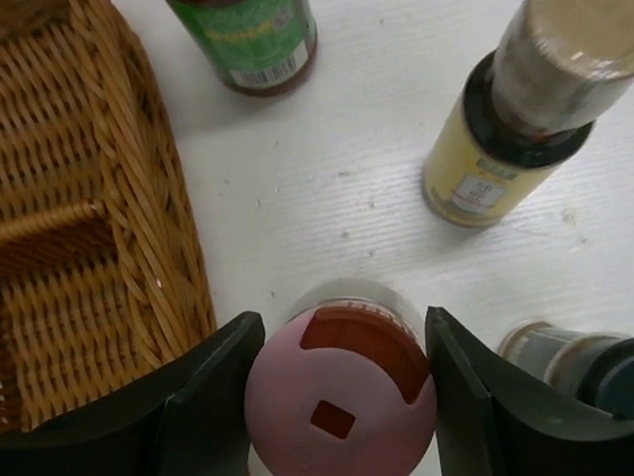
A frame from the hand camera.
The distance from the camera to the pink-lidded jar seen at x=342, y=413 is 109 millimeters.
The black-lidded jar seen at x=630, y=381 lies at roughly 127 millimeters from the camera.
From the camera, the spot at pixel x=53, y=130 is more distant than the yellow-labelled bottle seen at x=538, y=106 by 145 millimeters.
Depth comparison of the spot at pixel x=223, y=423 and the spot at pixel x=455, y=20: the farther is the spot at pixel x=455, y=20.
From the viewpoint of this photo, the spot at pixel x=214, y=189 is 257 millimeters away.
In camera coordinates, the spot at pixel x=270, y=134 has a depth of 257 millimeters.
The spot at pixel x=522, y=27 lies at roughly 101 millimeters from the camera.
